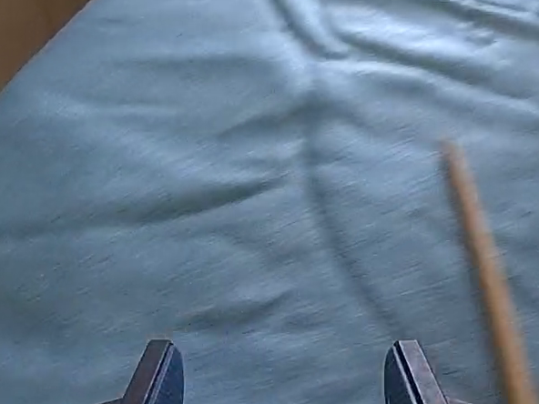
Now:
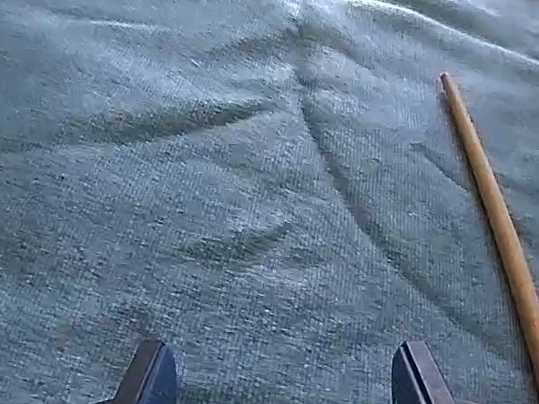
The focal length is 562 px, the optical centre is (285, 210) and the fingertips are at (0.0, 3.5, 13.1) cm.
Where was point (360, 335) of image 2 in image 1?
[346, 390]
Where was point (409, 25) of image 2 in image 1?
[417, 87]
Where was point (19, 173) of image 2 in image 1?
[51, 252]
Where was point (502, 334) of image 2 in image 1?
[485, 387]
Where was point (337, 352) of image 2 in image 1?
out of view
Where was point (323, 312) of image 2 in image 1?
[315, 370]
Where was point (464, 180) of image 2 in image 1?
[459, 241]
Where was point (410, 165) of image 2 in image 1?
[407, 230]
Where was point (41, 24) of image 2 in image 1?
[71, 111]
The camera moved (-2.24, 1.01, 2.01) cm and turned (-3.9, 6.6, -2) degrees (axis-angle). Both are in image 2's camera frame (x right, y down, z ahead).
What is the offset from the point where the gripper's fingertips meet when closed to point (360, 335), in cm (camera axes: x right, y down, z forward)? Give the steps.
Match in image 1: (346, 390)
Lens distortion: small
Corrected for the turn = (346, 390) rotated by (3.9, -6.6, 2) degrees = (275, 349)
Disparity in x = 275 − 360 = -85 px
Pixels from centre = 275 − 285 = -10 px
Depth = (focal length × move right − pixels from centre × move ahead) ÷ disparity = (562 × (-2.24) − (-10) × 2.01) ÷ (-85) = (-1258.88 − (-20.1)) ÷ (-85) = -1238.78 ÷ (-85) = 14.6 cm
Right of the camera = (x − centre x) × depth ÷ focal length = (360 − 285) × 14.6 ÷ 562 = 1.9 cm
Down from the camera = (y − centre y) × depth ÷ focal length = (335 − 210) × 14.6 ÷ 562 = 3.2 cm
From the fingertips = (right, down, depth) − fingertips = (1.9, 3.2, 14.6) − (0.0, 3.5, 13.1) = (1.9, -0.3, 1.5) cm
Would closing now pinch that exact spot? no
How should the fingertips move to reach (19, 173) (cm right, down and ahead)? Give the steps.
Match in image 1: (51, 252)
Lens distortion: too large to triangulate
Estimated depth ≈ 15.1 cm
Right of the camera ≈ -7.8 cm
Down from the camera ≈ -1.1 cm
From the fingertips = (right, down, depth) − fingertips = (-7.8, -1.1, 15.1) − (0.0, 3.5, 13.1) = (-7.8, -4.6, 2.0) cm
Would closing now pinch that exact spot? no
